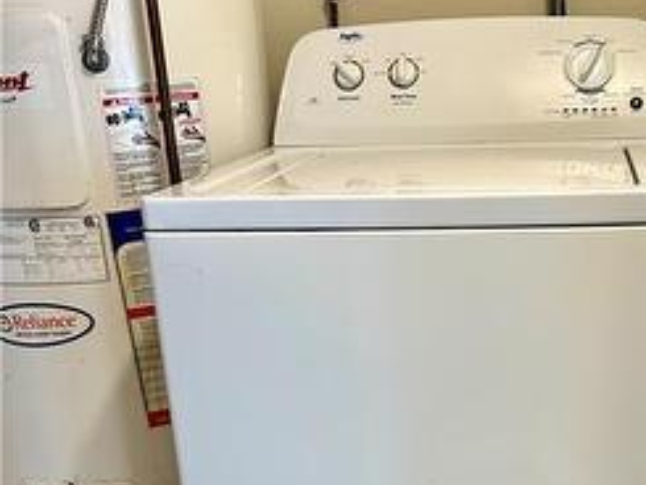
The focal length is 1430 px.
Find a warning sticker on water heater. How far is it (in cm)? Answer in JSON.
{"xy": [141, 312], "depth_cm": 206.9}
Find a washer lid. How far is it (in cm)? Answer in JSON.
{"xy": [452, 185], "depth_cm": 173.6}
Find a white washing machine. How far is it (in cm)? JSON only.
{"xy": [454, 430], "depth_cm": 176.1}
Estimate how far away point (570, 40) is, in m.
2.144
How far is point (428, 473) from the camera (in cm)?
178.1
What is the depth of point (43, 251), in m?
2.035
